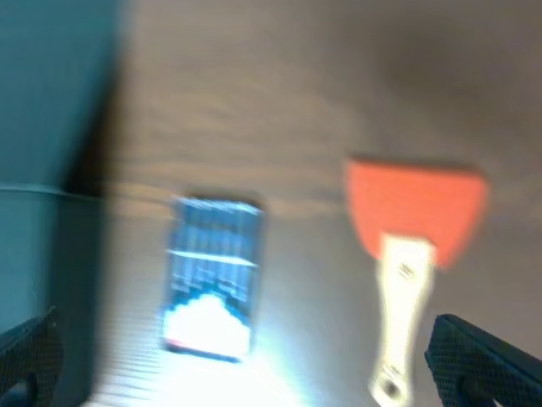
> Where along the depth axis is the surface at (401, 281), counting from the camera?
29.9 cm
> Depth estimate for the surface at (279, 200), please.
31.7 cm
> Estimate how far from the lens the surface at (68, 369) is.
29.7 cm
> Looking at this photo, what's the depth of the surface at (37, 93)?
33.1 cm
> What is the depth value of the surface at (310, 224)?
31.3 cm
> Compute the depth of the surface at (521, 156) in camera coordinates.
29.8 cm
